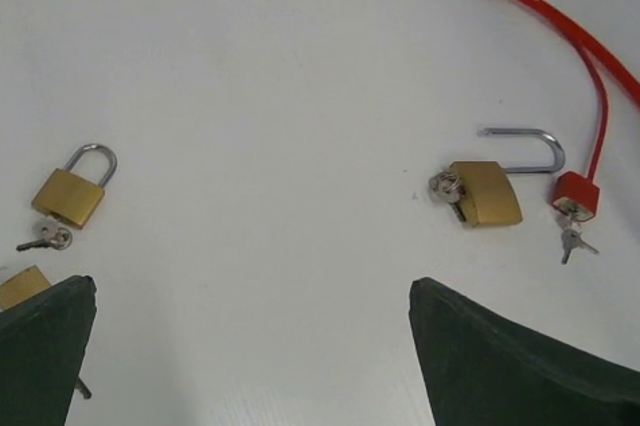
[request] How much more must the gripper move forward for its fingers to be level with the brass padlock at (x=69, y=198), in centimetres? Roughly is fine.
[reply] 15
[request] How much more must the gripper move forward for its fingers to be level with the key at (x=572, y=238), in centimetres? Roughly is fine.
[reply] 19
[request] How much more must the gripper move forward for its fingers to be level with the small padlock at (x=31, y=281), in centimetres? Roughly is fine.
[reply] 10
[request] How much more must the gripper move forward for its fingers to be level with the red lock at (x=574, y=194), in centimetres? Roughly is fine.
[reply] 21
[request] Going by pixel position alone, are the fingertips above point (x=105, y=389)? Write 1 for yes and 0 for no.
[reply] 1
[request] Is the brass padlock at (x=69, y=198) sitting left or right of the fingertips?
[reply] left
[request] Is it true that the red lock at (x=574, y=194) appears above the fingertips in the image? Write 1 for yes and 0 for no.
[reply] 1
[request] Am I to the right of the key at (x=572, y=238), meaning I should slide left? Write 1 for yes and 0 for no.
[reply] 0
